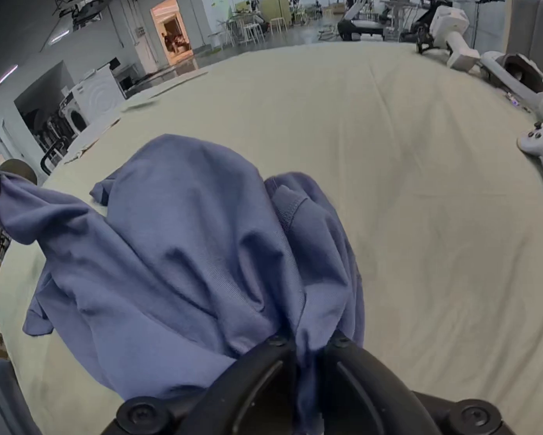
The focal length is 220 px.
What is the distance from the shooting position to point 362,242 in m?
0.141

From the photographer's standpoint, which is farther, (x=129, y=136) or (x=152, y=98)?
(x=152, y=98)

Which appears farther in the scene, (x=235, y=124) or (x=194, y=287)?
(x=235, y=124)

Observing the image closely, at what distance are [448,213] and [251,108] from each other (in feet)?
0.963

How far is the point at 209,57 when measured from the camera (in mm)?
4086

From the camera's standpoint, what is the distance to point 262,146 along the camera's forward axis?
238 millimetres

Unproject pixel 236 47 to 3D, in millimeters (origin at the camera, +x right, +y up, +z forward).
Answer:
(-928, 3667, 3963)

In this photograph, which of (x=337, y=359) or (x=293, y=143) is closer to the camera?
(x=337, y=359)

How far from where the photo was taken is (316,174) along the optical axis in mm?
191

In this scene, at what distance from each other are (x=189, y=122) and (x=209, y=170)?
257 millimetres

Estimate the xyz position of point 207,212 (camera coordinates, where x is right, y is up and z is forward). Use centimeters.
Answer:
(-3.9, 0.3, 13.3)

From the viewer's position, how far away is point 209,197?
0.137m

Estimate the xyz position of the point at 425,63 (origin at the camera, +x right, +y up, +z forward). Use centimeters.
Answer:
(34.7, 38.7, 36.1)

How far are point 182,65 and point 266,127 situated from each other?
5824mm

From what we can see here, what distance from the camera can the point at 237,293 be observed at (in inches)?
4.27

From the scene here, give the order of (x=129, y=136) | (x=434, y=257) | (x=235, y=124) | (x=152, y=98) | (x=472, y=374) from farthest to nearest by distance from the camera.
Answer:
(x=152, y=98) → (x=129, y=136) → (x=235, y=124) → (x=434, y=257) → (x=472, y=374)

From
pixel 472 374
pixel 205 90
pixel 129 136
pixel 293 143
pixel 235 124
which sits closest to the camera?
pixel 472 374

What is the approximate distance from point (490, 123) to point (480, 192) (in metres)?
0.172

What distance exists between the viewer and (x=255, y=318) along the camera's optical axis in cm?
10.1

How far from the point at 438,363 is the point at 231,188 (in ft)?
0.524

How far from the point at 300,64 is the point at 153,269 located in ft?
1.668

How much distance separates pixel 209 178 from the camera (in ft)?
0.464

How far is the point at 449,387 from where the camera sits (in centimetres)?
6.9
